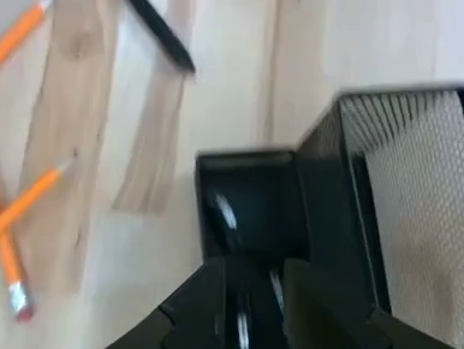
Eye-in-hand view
Along where the gripper points, the separation between its tips and the organizer at (x=418, y=214) is 8.2 cm.
Measured against the claw, the organizer at (x=418, y=214) lies right.
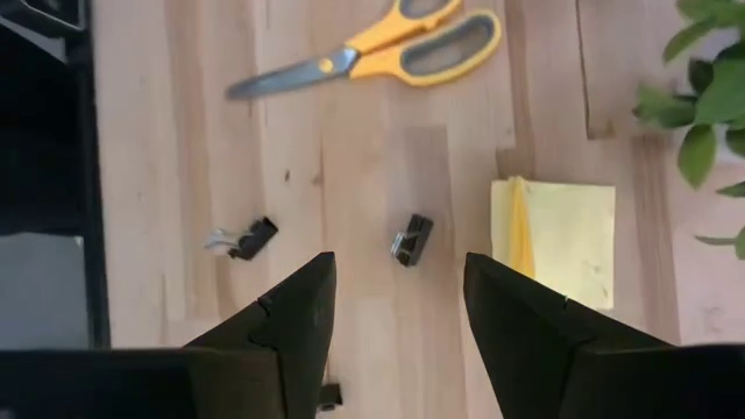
Along where the gripper points, the separation between its tips and the small dark binder clip is 13.8 cm.
Measured against the claw, the small dark binder clip lies right.
